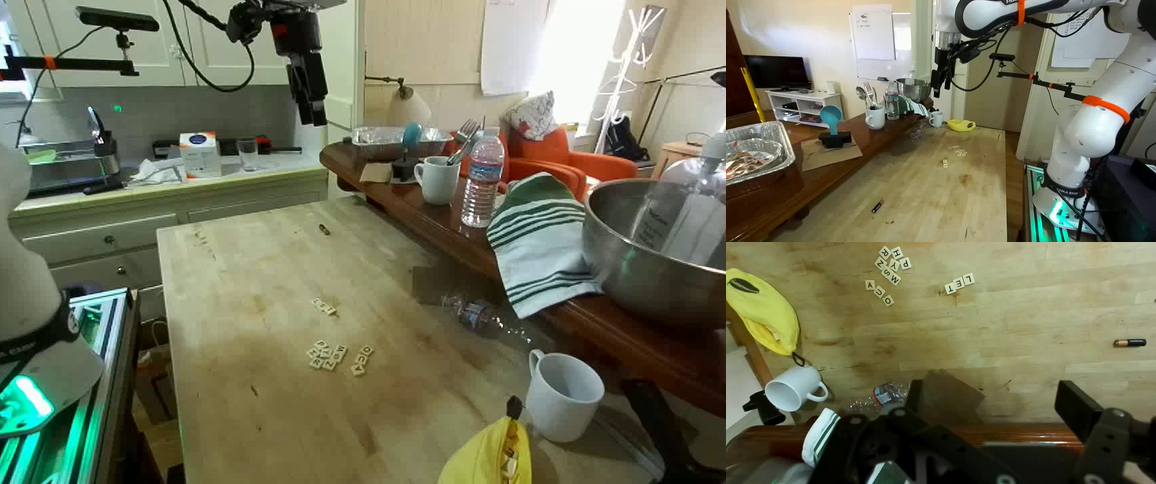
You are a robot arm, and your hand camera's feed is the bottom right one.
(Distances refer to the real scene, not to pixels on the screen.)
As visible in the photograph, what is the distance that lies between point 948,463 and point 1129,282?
509 mm

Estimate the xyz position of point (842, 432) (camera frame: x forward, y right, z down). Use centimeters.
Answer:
(10.0, -4.0, 2.8)

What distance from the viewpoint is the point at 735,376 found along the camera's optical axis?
610 millimetres

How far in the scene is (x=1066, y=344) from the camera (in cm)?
50.0

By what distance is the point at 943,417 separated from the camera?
0.635 m

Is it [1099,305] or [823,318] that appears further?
[823,318]

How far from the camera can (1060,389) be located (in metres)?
0.156

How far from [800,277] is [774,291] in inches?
2.82

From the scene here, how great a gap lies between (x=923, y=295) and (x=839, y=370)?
11.52 inches

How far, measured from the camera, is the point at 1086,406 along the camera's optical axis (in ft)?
0.415

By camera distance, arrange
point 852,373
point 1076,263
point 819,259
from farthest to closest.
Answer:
point 852,373 → point 819,259 → point 1076,263

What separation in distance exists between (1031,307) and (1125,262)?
16.2 cm

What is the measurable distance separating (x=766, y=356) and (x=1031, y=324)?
0.647m

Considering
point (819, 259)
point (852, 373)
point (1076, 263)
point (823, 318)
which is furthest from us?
point (852, 373)

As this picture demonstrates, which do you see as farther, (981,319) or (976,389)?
(976,389)

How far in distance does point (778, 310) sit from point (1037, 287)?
0.531 m

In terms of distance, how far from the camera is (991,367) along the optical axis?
0.550 m

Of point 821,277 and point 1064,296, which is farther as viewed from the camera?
point 821,277

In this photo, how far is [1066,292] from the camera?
17.91 inches

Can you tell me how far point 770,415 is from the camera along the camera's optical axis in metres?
0.617

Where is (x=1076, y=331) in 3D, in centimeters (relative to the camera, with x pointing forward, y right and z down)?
(48.4, 26.1, -6.5)

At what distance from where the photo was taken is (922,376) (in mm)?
587

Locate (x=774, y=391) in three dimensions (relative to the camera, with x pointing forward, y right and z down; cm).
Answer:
(56.7, -38.6, 6.2)
